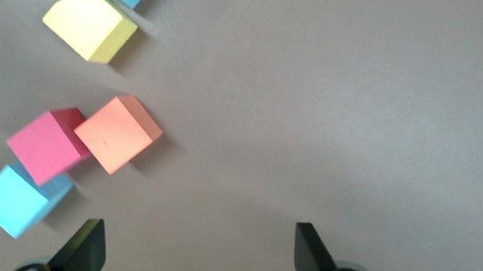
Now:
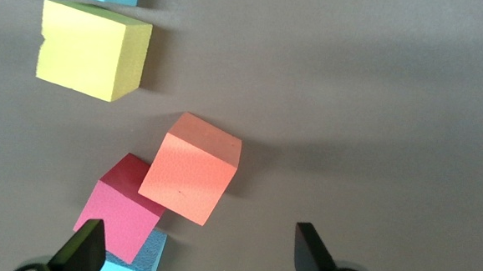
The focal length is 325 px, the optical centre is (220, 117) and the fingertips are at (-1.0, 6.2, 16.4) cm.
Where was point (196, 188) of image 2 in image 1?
[118, 144]
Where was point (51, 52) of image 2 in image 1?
[62, 9]
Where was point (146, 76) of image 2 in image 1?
[117, 58]
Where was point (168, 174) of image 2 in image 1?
[102, 126]
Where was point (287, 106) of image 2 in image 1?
[202, 120]
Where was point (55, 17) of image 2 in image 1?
out of view
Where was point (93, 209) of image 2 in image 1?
[31, 130]
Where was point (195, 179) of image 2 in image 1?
[120, 137]
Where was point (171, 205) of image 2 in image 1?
[94, 150]
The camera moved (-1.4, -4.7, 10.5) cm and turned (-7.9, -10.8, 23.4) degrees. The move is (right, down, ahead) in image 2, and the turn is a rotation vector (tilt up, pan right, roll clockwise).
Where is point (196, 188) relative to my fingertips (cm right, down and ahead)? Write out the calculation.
In image 1: (118, 144)
Lens distortion: small
With the camera's turn undone = (118, 144) rotated by (7.9, 10.8, -23.4) degrees = (191, 125)
Shift in y = 125 - 188 = -63 px
Pixels from centre = 125 - 117 = 8 px
Depth = (focal length * move down - pixels from centre * move ahead) / shift = (325 * (-4.7) - 8 * 10.5) / (-63) = (-1527.5 - 84) / (-63) = -1611.5 / (-63) = 25.6 cm
Right of the camera = (x - centre x) * depth / focal length = (196 - 220) * 25.6 / 325 = -1.9 cm
Down from the camera = (y - centre y) * depth / focal length = (188 - 117) * 25.6 / 325 = 5.6 cm
From the fingertips = (right, down, depth) - fingertips = (-1.9, 5.6, 25.6) - (-1.0, 6.2, 16.4) = (-0.9, -0.6, 9.2) cm
Between the fingers? no
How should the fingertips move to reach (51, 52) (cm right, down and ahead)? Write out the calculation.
In image 1: (62, 9)
Lens distortion: small
With the camera's turn undone = (62, 9) rotated by (7.9, 10.8, -23.4) degrees = (90, 27)
Shift in x = 90 - 51 = 39 px
Pixels from centre = 90 - 220 = -130 px
Depth = (focal length * move right - pixels from centre * move ahead) / shift = (325 * (-1.4) - (-130) * 10.5) / 39 = (-455 - (-1365)) / 39 = 910 / 39 = 23.3 cm
Right of the camera = (x - centre x) * depth / focal length = (51 - 220) * 23.3 / 325 = -12.1 cm
Down from the camera = (y - centre y) * depth / focal length = (52 - 117) * 23.3 / 325 = -4.7 cm
From the fingertips = (right, down, depth) - fingertips = (-12.1, -4.7, 23.3) - (-1.0, 6.2, 16.4) = (-11.1, -10.9, 6.9) cm
Between the fingers? no
